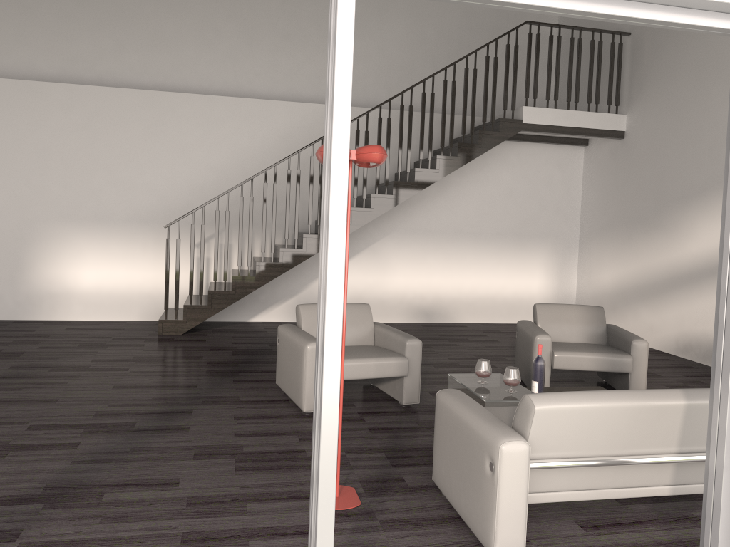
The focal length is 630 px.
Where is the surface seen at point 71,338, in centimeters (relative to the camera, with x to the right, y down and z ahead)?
(-323, 99, 695)

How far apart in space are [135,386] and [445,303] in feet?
16.5

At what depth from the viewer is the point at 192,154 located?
8.31 metres

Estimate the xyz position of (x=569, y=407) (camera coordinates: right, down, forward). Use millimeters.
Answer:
(864, 670, 2663)

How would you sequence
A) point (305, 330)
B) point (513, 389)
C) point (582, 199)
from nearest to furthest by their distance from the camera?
1. point (513, 389)
2. point (305, 330)
3. point (582, 199)

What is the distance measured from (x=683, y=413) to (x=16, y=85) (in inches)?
319

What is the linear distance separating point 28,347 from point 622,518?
5761 mm

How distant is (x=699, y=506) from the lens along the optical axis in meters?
3.31

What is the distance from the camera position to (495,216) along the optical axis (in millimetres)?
9239

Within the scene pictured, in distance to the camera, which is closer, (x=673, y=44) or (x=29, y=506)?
(x=29, y=506)

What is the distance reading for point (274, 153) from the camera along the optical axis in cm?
853

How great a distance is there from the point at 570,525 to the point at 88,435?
2.89 meters

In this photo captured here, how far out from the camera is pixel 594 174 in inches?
362

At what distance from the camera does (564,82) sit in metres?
10.1

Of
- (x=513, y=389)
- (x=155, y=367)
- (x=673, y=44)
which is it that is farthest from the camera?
(x=673, y=44)

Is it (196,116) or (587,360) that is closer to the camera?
(587,360)

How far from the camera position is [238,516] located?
2.98m

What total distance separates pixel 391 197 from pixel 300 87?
9.15 feet

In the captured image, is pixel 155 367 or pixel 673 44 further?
pixel 673 44

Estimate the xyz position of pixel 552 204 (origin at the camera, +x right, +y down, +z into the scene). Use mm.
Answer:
(2802, -661, 9422)

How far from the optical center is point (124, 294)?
8216mm

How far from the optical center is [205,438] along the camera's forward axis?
13.2ft

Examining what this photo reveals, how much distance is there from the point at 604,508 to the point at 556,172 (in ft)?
22.5
